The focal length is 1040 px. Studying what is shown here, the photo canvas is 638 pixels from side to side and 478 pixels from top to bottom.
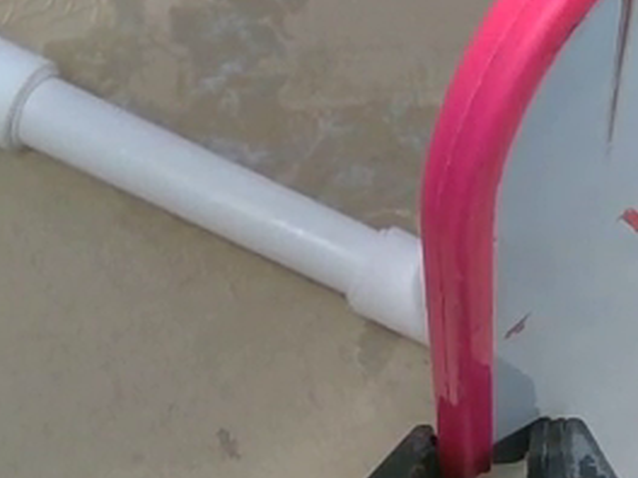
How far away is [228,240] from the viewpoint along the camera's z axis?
0.379 m

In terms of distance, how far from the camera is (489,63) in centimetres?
9.4

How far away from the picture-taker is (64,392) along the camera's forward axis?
362mm

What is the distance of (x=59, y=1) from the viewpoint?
422 millimetres

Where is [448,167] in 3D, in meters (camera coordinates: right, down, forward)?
(0.012, -0.007, 0.099)

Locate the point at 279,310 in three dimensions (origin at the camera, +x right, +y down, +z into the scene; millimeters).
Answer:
(-12, 25, 381)

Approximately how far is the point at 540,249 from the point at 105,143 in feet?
0.899

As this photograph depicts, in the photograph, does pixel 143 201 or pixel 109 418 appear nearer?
pixel 109 418

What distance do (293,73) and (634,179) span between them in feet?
1.003

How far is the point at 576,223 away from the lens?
12.0 cm

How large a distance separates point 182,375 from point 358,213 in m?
0.088

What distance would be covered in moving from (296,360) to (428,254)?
0.270 metres

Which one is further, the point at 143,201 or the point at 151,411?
the point at 143,201

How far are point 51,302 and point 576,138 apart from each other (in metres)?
0.290

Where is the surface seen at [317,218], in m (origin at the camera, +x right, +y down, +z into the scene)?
(0.001, -0.007, 0.369)

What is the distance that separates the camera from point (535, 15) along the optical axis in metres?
0.092

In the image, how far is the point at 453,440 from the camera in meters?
0.133

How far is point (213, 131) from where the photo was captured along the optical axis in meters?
0.407

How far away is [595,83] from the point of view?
106 mm
